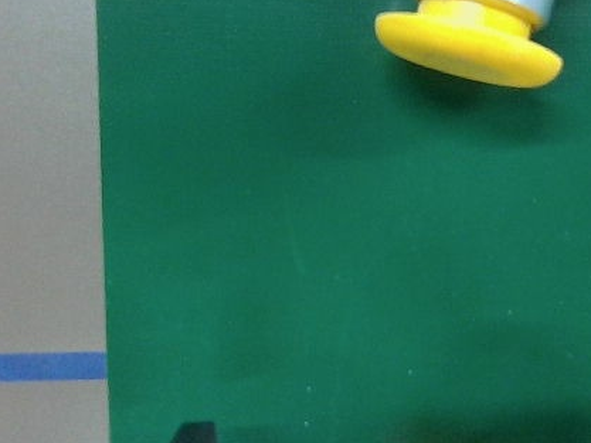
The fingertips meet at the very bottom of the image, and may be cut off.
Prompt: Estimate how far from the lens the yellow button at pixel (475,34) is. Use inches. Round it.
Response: 5 inches

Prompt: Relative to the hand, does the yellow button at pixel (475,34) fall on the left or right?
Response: Right

